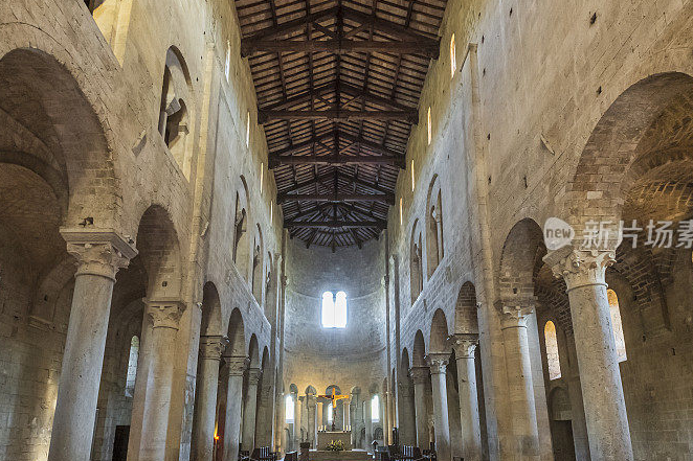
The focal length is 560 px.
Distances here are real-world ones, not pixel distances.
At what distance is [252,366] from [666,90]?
19.4 meters

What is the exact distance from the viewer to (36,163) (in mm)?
10121

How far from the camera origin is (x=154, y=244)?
11913 mm

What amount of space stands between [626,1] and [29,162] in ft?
32.3

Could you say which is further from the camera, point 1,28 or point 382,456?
point 382,456

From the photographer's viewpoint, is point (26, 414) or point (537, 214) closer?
point (537, 214)

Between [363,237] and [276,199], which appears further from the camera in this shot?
[363,237]

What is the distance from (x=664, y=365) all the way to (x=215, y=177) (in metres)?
12.0

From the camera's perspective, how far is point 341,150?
93.8ft

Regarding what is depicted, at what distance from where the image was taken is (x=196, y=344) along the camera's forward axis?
12.5m

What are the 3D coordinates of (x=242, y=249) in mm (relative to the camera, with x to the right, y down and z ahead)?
(-3677, 668, 19913)

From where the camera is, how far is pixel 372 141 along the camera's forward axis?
27.0m

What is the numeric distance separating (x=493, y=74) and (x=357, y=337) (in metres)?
25.1

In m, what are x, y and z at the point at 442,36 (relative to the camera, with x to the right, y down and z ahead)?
(3.18, -6.46, 18.59)

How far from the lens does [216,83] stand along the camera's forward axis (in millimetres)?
14903

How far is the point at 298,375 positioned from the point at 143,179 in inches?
1046

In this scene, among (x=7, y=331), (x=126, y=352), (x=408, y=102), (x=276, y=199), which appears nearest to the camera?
(x=7, y=331)

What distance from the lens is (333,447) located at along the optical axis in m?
27.2

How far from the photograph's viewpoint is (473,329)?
15.4 m

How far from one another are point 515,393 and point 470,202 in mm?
4603

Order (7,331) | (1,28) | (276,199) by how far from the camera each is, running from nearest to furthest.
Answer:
(1,28)
(7,331)
(276,199)

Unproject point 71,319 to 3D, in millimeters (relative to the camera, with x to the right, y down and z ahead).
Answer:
(-3880, 1258, 7998)

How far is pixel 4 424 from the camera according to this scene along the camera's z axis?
41.2 ft
